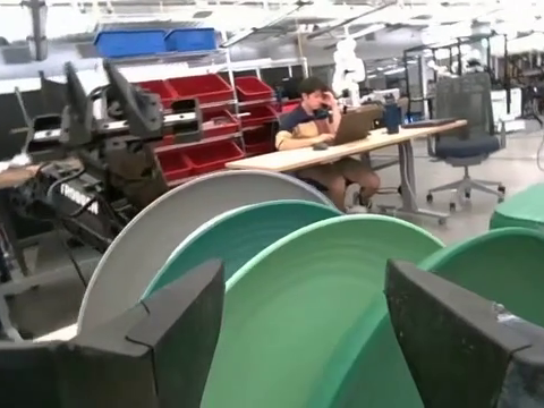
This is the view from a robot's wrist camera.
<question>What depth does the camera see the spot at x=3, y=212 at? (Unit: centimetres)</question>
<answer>Approx. 267.1 cm.</answer>
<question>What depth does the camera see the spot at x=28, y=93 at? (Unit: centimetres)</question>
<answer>Approx. 335.4 cm.</answer>
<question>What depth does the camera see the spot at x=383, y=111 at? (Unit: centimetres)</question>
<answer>Approx. 278.7 cm.</answer>
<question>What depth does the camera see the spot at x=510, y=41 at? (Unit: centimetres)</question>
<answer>Approx. 478.1 cm.</answer>
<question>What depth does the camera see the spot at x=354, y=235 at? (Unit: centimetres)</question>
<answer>Approx. 20.4 cm.</answer>
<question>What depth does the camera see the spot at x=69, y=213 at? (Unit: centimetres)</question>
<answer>Approx. 54.1 cm.</answer>
